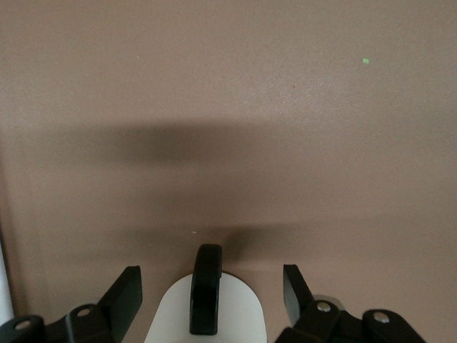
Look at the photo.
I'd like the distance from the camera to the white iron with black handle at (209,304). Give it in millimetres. 152 mm.
